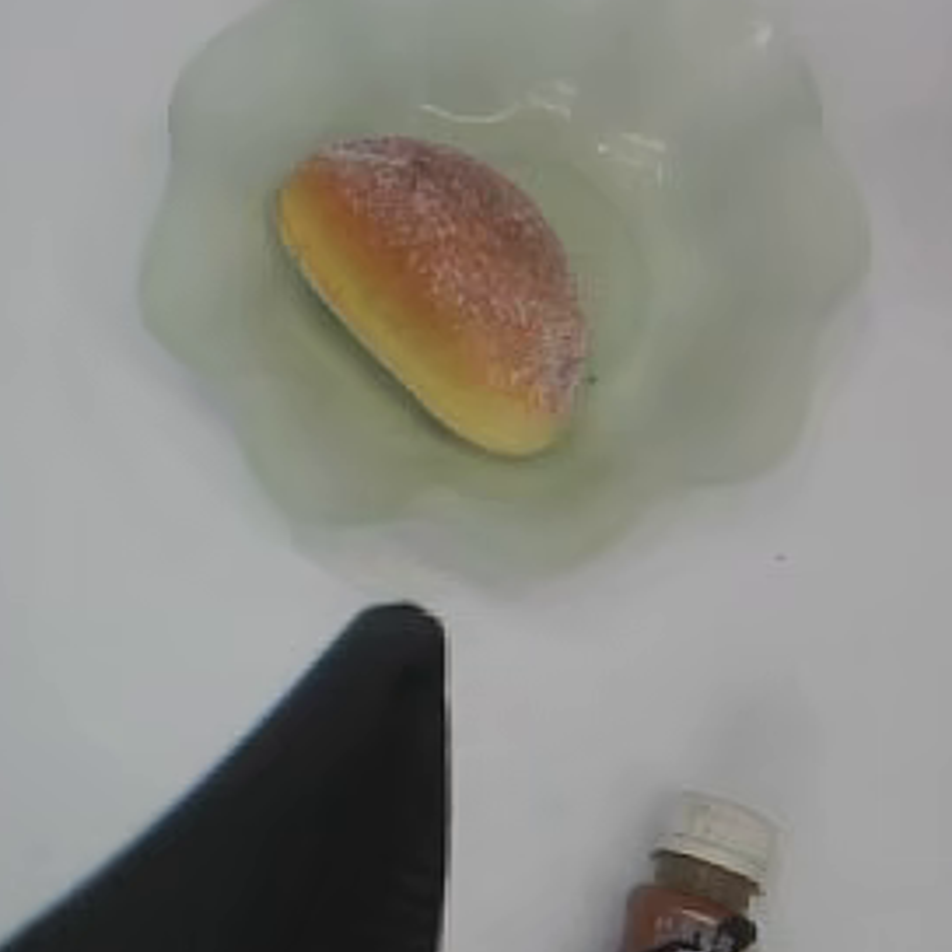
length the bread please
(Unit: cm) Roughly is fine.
About 11 cm
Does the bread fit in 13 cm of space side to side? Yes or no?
Yes
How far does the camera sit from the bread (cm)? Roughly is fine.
About 50 cm
